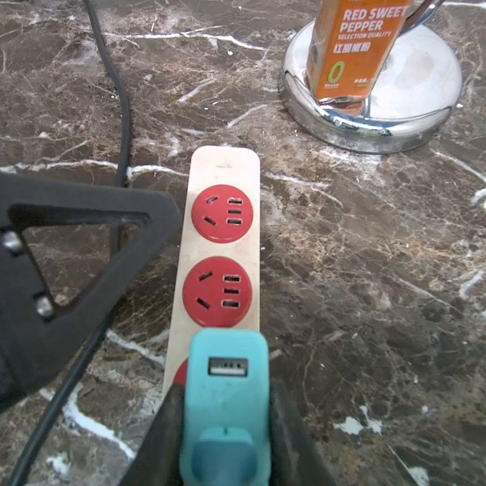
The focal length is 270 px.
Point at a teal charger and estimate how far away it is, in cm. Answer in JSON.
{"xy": [225, 444], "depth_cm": 7.4}
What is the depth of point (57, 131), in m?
0.24
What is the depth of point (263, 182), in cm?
20.8
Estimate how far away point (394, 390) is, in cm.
15.0
